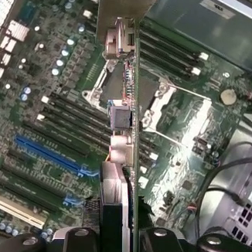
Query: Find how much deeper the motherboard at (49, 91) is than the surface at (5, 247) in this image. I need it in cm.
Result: 28 cm
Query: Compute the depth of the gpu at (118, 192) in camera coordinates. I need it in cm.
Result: 13 cm
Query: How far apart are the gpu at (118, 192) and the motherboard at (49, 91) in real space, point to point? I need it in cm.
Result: 27 cm
